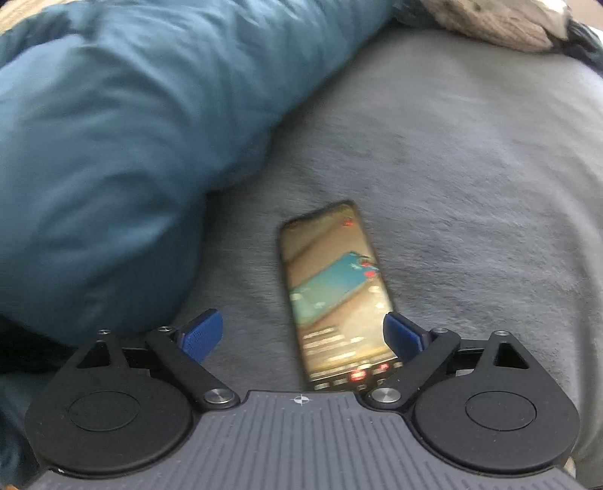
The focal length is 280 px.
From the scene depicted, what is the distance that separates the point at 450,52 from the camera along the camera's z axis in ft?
1.061

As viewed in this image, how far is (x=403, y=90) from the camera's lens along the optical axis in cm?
30.1

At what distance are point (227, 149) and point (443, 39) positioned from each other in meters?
0.442

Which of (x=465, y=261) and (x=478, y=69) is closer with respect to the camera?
(x=465, y=261)

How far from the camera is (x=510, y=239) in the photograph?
176 millimetres

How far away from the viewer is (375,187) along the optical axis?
0.792ft

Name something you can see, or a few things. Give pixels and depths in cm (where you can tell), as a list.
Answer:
- checked knit [490, 19]
- blue duvet [112, 150]: 14.0 cm
- lit phone [335, 290]: 19.8 cm
- grey bed [470, 169]: 21.8 cm

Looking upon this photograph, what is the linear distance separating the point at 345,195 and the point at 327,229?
0.135ft

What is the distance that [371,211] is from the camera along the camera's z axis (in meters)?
0.231

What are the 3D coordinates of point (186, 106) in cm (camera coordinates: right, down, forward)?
(-8.2, -9.9, 17.0)

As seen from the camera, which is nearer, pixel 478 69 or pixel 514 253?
pixel 514 253

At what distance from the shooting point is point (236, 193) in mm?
297

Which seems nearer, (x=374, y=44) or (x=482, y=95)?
(x=482, y=95)

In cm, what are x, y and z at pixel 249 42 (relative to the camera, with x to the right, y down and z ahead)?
(-4.5, -17.5, 19.3)

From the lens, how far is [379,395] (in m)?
0.061

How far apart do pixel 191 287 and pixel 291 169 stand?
0.156m

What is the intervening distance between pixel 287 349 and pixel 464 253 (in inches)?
5.92

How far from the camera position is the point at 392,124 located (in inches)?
10.86
